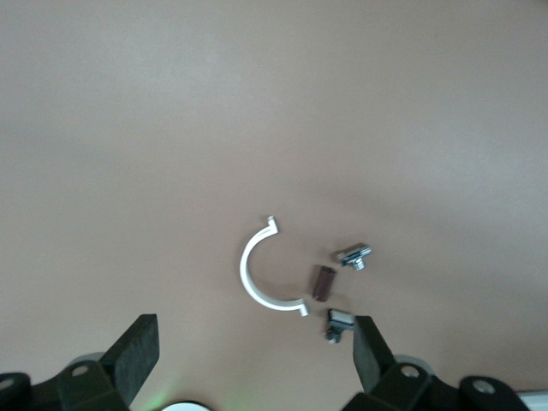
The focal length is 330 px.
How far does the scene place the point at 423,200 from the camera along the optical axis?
23.31 inches

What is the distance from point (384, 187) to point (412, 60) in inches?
8.37

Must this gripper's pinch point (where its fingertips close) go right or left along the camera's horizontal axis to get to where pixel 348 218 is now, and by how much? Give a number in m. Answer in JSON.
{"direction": "right", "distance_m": 0.141}

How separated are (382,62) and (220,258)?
1.453 ft

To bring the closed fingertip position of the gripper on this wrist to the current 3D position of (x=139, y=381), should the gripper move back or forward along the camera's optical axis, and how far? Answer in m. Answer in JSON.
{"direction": "back", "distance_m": 0.033}

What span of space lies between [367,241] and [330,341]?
0.718ft

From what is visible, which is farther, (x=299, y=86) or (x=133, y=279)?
(x=133, y=279)

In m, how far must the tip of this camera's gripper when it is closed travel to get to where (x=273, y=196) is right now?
0.44

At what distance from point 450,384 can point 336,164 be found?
1.692 feet

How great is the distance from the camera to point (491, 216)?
596mm

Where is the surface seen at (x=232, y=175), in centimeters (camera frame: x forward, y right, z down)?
(59.0, -7.9, -6.1)

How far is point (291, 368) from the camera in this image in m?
0.68

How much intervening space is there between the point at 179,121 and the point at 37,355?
0.58 m

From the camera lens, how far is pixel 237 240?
618mm

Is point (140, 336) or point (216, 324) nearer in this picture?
point (140, 336)

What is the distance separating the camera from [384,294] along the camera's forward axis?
0.64 metres

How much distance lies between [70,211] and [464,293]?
0.76m

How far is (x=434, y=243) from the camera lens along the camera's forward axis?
0.61m

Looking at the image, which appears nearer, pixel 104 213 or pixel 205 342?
pixel 104 213

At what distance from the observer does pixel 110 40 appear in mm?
544

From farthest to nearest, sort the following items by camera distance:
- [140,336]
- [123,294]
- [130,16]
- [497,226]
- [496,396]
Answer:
1. [123,294]
2. [497,226]
3. [130,16]
4. [140,336]
5. [496,396]

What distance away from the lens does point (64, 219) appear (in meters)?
0.62

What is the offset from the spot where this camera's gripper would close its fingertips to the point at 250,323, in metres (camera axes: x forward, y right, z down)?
(0.493, -0.042, 0.164)

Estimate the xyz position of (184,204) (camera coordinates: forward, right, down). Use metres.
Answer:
(0.605, -0.168, -0.009)

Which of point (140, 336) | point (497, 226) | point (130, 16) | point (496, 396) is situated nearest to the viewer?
point (496, 396)

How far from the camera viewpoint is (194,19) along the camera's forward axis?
534 millimetres

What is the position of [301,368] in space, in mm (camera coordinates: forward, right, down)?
(678, 51, 327)
